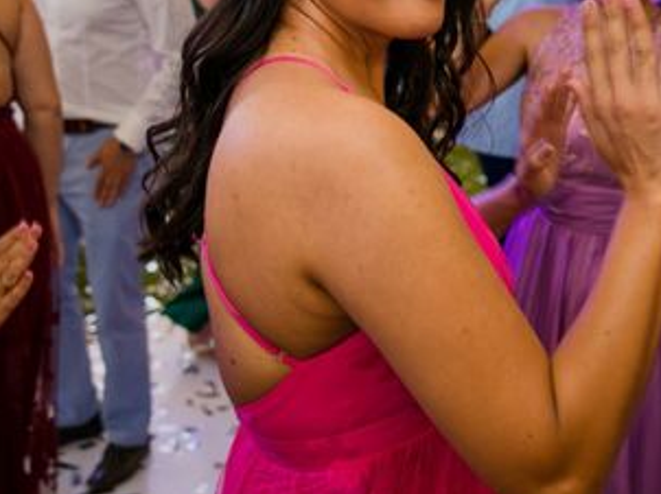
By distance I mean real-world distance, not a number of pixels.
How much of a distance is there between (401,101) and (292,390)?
2.03 feet

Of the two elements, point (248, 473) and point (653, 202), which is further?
point (248, 473)

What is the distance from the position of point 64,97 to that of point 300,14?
7.38ft

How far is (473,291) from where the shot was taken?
0.97m

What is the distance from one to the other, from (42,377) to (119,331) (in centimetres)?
71

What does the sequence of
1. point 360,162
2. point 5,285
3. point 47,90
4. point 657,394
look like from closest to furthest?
point 360,162
point 5,285
point 657,394
point 47,90

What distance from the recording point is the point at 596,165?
2.30 metres

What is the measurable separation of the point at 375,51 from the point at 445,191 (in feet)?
1.36

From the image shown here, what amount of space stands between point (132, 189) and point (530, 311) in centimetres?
155

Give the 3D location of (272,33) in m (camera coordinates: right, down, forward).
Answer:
(-0.07, -0.27, 1.28)

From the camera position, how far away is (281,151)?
1.04 m

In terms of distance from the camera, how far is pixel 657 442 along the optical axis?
88.9 inches

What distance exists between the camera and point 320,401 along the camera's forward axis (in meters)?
1.16

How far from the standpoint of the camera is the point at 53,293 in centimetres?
275

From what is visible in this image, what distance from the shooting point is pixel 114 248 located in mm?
3334

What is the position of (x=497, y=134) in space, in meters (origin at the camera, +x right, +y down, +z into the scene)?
(0.64, -0.43, 3.83)

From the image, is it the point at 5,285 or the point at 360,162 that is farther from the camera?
the point at 5,285

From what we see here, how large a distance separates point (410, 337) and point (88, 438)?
113 inches

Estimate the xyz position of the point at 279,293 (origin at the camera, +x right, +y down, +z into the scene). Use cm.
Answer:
(-5, 5, 109)

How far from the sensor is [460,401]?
98 cm

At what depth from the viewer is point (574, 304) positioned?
2.30 metres

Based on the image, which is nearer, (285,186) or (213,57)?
(285,186)

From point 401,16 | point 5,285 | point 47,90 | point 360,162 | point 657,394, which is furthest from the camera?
point 47,90
